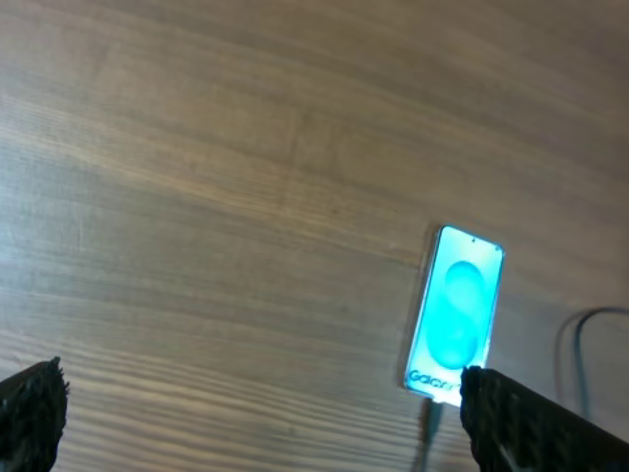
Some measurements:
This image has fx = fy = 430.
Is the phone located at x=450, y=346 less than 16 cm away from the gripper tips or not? no
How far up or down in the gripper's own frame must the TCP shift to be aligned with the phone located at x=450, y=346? down 16.9 cm
